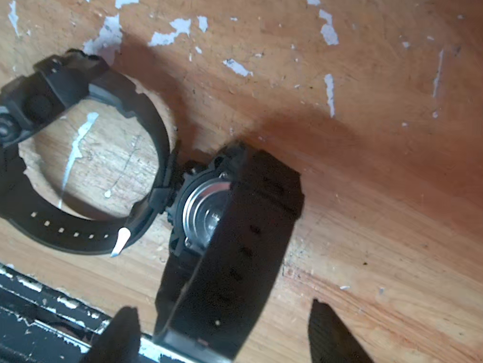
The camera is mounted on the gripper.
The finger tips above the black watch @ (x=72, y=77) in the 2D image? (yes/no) no
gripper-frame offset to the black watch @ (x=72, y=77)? 54 millimeters left; 56 millimeters up; 45 millimeters forward
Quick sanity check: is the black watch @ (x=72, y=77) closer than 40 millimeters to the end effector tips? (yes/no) no
